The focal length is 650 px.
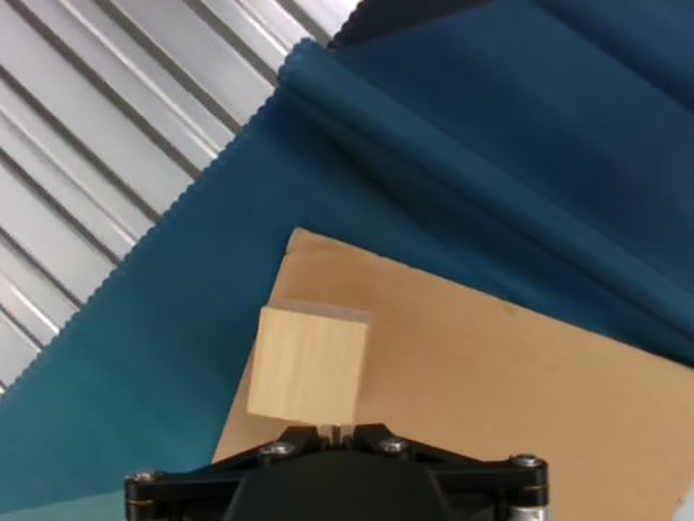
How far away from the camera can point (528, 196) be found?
0.367 metres

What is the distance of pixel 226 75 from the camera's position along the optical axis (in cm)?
41.3

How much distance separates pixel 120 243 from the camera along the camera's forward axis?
0.425 meters

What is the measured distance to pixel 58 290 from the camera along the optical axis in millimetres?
430

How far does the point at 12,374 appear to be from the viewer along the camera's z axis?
43.7cm

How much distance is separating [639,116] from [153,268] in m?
0.316

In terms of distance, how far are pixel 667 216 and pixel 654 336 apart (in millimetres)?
73

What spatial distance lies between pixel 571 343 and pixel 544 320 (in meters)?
0.022

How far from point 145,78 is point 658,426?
387 millimetres

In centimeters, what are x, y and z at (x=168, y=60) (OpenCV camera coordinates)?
(-11.3, -12.7, 41.5)

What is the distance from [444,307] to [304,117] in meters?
0.147

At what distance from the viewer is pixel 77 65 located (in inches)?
16.52

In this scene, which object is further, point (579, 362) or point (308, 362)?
point (579, 362)

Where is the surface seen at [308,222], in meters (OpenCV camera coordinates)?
(-0.024, -0.024, 0.414)

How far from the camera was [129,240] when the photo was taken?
1.393ft

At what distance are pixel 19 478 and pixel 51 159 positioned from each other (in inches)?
8.49

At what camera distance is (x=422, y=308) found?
409mm

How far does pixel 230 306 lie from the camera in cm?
42.1

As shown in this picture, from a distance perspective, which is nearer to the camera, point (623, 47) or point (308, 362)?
point (308, 362)

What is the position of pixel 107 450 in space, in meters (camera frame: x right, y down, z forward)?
(-0.160, 0.127, 0.435)

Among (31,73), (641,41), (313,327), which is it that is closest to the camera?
(313,327)

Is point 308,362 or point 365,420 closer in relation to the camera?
point 308,362

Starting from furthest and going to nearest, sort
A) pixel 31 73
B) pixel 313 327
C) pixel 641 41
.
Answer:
pixel 31 73, pixel 641 41, pixel 313 327
